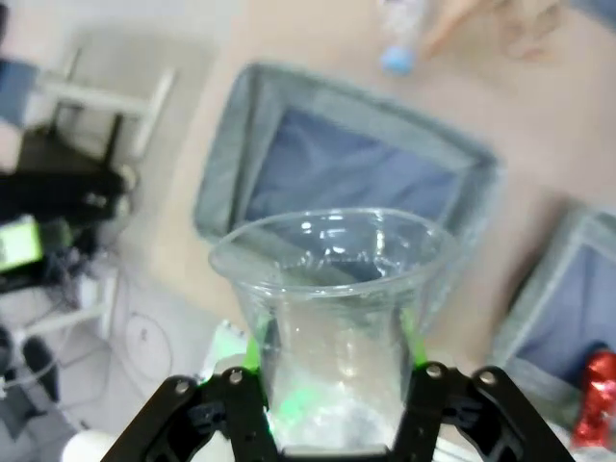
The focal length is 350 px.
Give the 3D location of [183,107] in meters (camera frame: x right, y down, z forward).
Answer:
(-0.560, -0.600, 1.482)

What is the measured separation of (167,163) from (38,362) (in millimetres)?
1479

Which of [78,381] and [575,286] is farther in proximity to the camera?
[78,381]

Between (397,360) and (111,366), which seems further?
(111,366)

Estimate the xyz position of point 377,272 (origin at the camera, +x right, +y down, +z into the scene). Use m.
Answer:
(0.030, 0.014, 0.145)

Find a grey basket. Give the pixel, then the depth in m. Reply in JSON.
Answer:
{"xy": [339, 164], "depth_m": 0.400}

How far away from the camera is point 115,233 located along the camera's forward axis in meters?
1.74

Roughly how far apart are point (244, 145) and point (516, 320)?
360 mm

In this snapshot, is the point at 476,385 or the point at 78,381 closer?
the point at 476,385

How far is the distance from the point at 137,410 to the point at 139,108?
1.78m

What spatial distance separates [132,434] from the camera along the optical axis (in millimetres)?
80

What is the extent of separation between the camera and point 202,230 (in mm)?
403

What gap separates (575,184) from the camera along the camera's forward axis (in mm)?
315

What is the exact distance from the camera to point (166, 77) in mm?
1485

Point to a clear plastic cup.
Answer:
(332,274)

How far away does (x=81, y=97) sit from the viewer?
110.6 cm

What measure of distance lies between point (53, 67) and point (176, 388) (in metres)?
2.74

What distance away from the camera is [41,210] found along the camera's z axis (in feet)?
3.58

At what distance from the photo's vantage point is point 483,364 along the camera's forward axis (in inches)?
14.52
